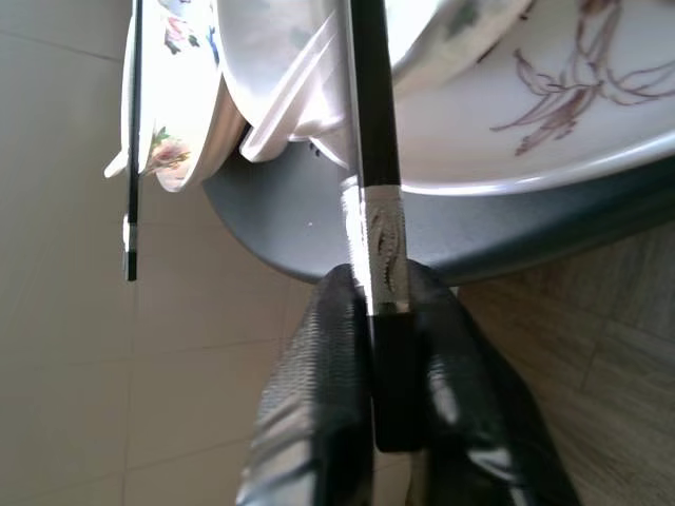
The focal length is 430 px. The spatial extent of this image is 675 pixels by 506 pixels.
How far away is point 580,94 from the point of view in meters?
0.10

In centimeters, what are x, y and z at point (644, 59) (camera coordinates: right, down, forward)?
(6.7, -4.1, 9.3)

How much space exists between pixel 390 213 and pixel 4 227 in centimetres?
53.8

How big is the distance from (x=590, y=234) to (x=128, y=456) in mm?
699

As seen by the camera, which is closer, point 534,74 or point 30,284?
point 534,74

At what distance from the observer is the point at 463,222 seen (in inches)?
5.28

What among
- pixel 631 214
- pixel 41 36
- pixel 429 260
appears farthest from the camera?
pixel 41 36

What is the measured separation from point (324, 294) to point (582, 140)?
70mm

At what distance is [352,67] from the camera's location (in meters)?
0.07

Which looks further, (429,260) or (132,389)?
(132,389)

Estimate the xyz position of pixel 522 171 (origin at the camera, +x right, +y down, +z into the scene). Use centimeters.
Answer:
(4.5, -1.9, 10.5)

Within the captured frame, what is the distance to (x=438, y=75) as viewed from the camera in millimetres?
120

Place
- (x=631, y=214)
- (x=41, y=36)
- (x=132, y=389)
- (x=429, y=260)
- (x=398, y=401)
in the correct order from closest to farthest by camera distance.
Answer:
(x=398, y=401), (x=631, y=214), (x=429, y=260), (x=41, y=36), (x=132, y=389)

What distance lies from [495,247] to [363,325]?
7.0cm

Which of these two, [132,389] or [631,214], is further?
[132,389]

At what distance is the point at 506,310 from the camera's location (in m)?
0.83

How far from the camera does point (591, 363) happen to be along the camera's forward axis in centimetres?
68.9

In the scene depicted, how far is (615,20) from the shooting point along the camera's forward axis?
0.10 metres

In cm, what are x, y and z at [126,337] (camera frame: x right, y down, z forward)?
(-28.1, 12.0, 56.3)

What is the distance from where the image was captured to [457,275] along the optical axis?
0.460 ft

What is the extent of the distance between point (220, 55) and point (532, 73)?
0.11 meters

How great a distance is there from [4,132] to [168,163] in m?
0.27

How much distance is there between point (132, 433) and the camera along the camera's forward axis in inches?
23.99
